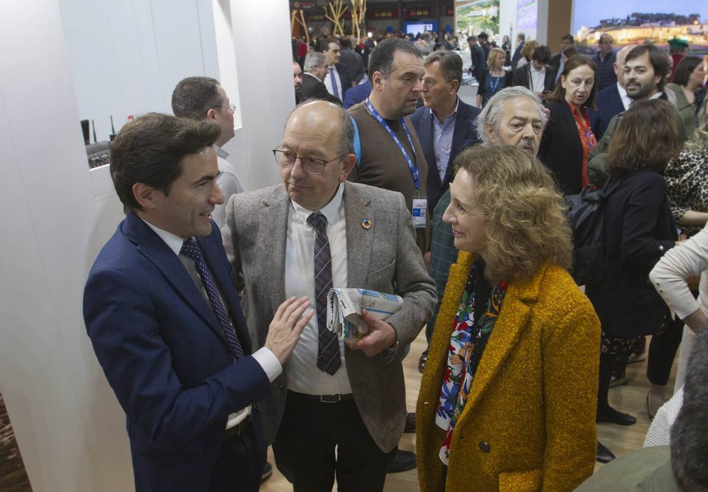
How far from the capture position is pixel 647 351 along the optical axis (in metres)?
3.94

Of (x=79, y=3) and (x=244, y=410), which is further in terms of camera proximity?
(x=79, y=3)

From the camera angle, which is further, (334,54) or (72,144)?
(334,54)

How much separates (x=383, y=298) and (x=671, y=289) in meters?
1.26

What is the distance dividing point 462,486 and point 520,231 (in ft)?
2.64

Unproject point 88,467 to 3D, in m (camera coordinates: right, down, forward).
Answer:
(-1.18, 0.99, 2.32)

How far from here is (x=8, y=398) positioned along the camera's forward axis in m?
1.97

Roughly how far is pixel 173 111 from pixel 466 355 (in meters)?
2.21

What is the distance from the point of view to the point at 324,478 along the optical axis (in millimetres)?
1900

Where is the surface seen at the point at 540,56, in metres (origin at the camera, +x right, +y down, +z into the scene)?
(2.88, -2.92, 8.02)

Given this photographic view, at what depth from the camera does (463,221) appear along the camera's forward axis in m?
1.52

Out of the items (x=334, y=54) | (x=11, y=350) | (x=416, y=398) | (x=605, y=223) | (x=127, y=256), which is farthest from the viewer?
(x=334, y=54)

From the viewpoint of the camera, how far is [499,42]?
18.3m

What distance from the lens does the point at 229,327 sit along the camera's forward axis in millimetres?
1513

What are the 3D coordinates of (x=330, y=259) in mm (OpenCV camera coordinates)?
(-76, 44, 1659)

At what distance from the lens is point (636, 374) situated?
12.1 ft

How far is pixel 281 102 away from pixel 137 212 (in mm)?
3857

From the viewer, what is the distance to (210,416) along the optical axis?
129 cm

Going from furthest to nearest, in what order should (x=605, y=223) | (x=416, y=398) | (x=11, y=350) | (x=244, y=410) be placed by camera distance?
(x=416, y=398) → (x=605, y=223) → (x=11, y=350) → (x=244, y=410)

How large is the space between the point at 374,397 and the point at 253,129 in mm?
3483

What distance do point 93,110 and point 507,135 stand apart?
3.31 meters

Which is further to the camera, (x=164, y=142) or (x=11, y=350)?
(x=11, y=350)

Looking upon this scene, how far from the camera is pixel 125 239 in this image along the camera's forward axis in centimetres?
134
